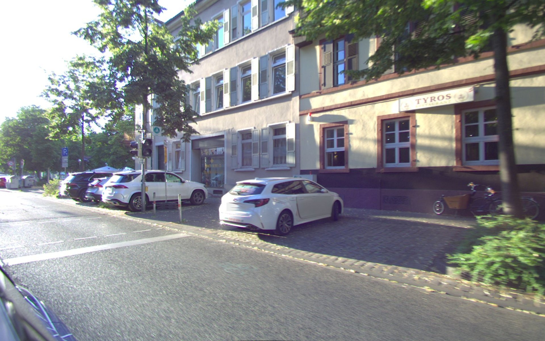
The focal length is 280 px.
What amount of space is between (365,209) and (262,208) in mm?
6540

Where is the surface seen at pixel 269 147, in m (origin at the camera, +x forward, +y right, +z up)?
(15.64, 0.08, 1.18)

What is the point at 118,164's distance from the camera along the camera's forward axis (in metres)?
44.0

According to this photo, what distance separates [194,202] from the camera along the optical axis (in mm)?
14221

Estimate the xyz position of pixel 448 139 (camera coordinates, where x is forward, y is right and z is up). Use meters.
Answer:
(10.00, 6.36, 1.03)

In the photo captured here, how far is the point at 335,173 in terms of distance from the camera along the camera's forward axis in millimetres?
12864

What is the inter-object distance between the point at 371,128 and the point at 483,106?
3736 mm

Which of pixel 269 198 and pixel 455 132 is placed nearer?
pixel 269 198

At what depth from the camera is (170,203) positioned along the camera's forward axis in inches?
478

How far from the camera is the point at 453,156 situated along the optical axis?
9876 millimetres

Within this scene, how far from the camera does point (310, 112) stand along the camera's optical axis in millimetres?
13784

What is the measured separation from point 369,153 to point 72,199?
17.6m

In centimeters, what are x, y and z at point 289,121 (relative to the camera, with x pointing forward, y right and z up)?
(1468, 111, 242)

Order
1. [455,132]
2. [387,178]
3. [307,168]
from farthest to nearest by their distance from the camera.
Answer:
[307,168], [387,178], [455,132]

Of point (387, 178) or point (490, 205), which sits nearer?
point (490, 205)

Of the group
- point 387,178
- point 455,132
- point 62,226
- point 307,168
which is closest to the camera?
point 62,226

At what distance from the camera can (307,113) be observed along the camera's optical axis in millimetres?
13947

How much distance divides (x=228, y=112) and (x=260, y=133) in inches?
123

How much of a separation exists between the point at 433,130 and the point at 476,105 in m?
1.44

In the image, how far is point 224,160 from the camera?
1809 centimetres

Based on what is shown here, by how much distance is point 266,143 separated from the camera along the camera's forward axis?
51.6 feet

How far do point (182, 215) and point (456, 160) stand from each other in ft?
32.9

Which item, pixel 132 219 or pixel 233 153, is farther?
pixel 233 153
